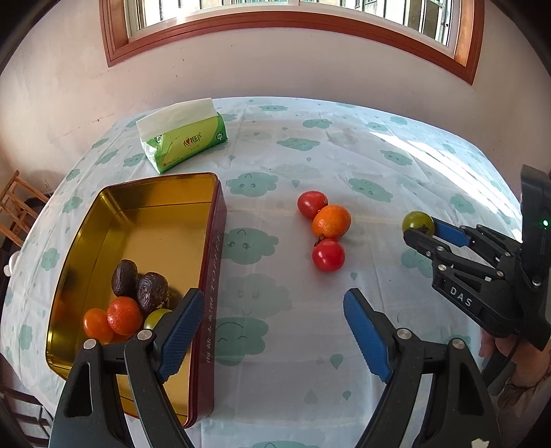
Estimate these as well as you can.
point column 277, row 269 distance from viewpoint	204 millimetres
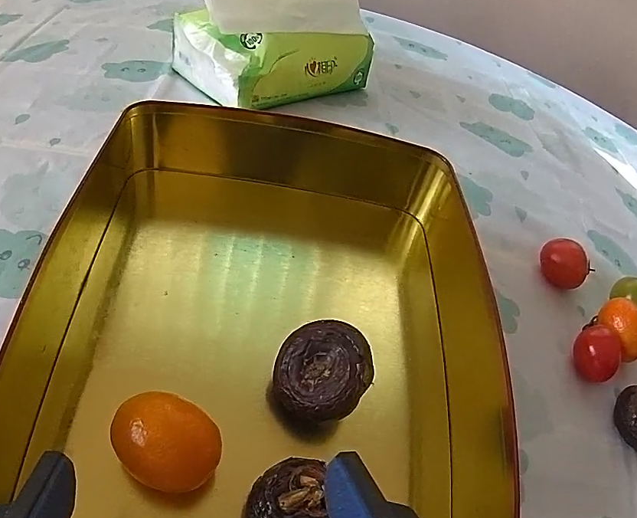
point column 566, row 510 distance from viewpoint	186 millimetres
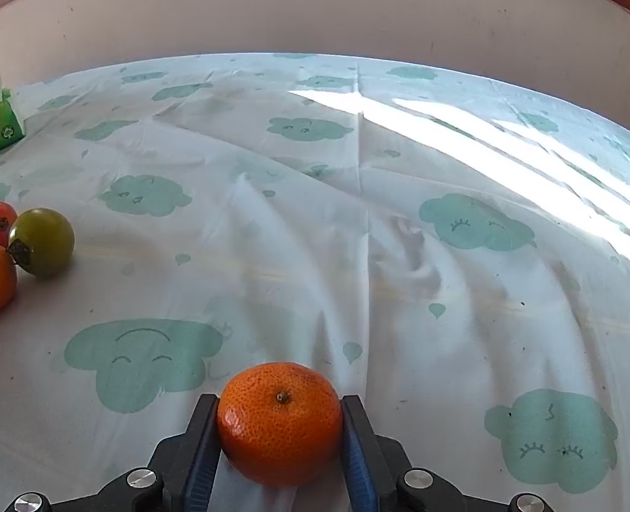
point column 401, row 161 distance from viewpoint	255 millimetres
